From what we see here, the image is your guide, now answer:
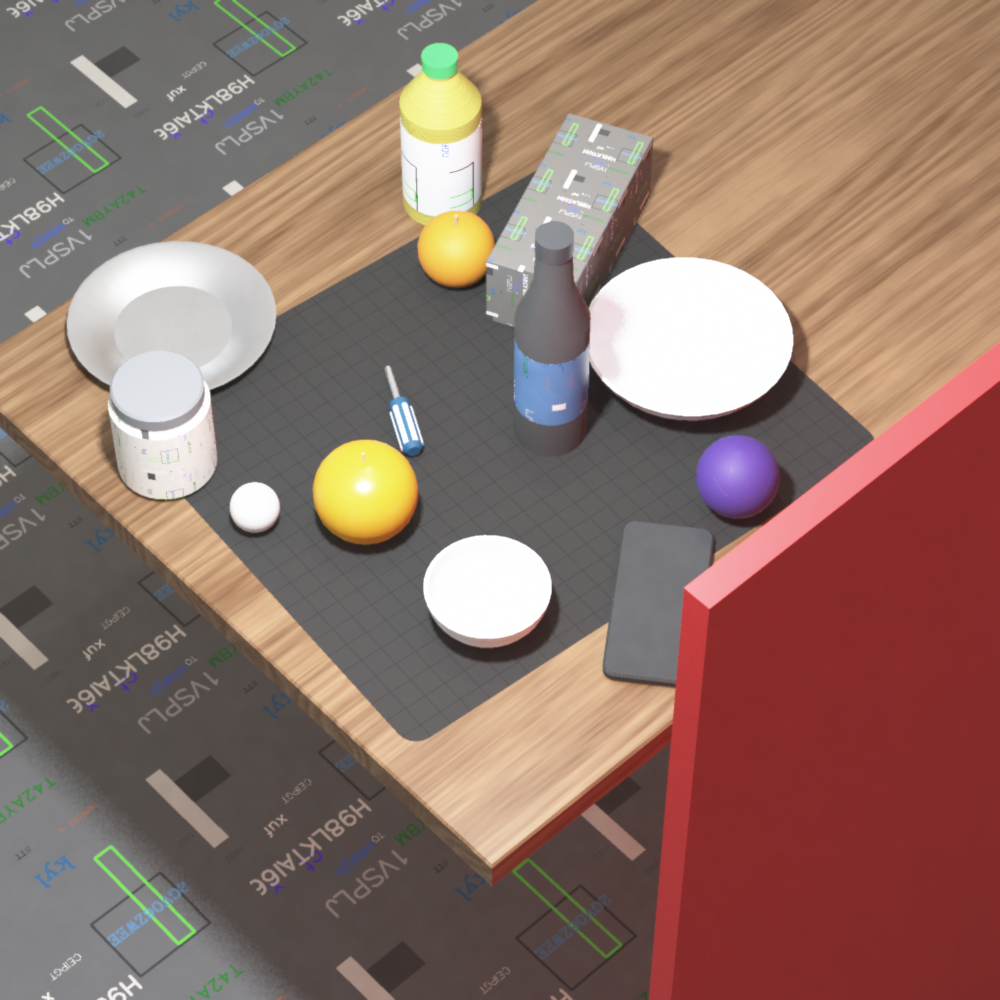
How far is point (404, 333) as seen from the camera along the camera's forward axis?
2.462 meters

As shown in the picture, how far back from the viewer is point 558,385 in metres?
2.310

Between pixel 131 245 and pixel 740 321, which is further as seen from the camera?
pixel 131 245

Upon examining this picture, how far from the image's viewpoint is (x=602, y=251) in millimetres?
2453

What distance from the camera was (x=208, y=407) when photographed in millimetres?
2306

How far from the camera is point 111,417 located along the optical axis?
229.9 cm

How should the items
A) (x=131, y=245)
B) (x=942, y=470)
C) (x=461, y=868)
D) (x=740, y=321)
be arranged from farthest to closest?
(x=131, y=245)
(x=461, y=868)
(x=740, y=321)
(x=942, y=470)

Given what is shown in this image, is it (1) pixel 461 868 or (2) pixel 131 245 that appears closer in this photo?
(1) pixel 461 868

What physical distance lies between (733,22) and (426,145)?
395 millimetres

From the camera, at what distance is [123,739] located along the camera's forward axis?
3.016 m

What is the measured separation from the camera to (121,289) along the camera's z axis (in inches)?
97.65

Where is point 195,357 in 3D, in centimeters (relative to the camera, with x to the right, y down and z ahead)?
(-25.5, -12.0, 244.0)

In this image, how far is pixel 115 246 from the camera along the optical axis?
11.305 ft

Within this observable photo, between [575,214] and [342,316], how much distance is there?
21.6 centimetres

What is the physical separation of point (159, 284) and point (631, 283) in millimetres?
404

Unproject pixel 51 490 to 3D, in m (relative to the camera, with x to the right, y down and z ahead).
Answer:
(-0.496, -0.011, 3.218)

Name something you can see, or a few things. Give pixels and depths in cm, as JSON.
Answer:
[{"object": "jar", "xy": [162, 425], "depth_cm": 227.7}, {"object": "bottle", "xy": [551, 350], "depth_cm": 227.6}]

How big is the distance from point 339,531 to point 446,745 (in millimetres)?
200
